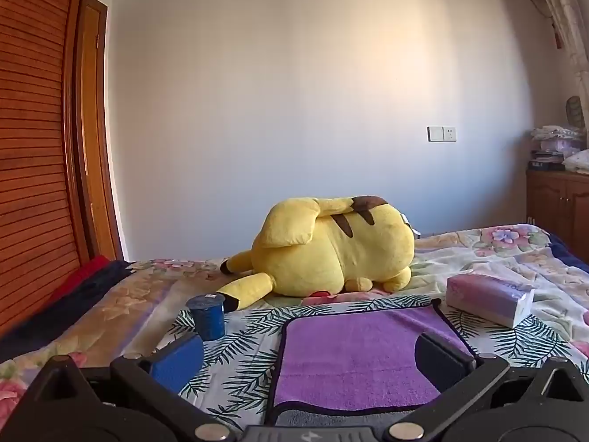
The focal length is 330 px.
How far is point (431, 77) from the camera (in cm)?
154.6
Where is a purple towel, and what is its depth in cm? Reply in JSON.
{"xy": [353, 361], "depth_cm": 44.8}
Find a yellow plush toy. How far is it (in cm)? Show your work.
Location: (312, 245)
Endpoints: (308, 198), (319, 290)
Size in the image = √((319 − 308)² + (290 − 198)²) = 93 px
Actual size ≈ 21.3 cm
Distance = focal length × actual size ÷ size in the image = 330 × 21.3 ÷ 93 = 75.6 cm
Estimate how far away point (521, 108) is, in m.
1.559
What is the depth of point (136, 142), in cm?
163.2
